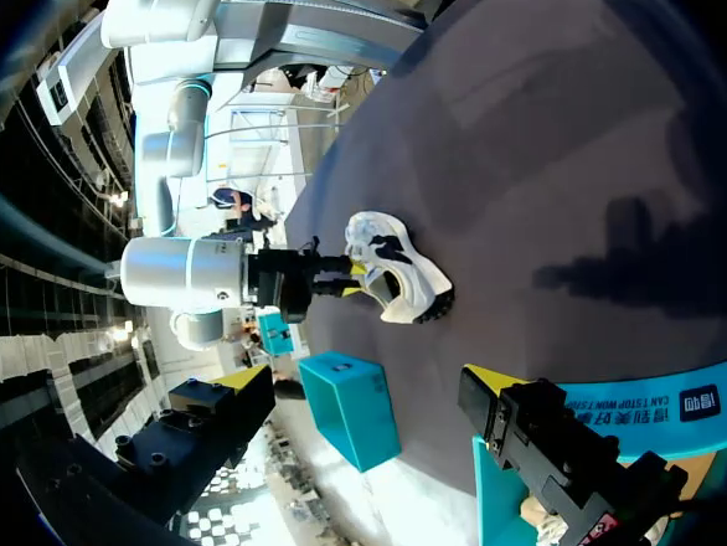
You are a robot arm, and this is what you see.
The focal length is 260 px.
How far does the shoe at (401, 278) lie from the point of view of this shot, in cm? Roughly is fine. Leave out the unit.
41
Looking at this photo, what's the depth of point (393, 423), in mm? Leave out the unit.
639
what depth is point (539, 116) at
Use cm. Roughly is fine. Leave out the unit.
23
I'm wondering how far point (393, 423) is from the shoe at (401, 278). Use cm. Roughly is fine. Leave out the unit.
47
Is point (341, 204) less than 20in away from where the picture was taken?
no
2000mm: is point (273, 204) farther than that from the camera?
yes
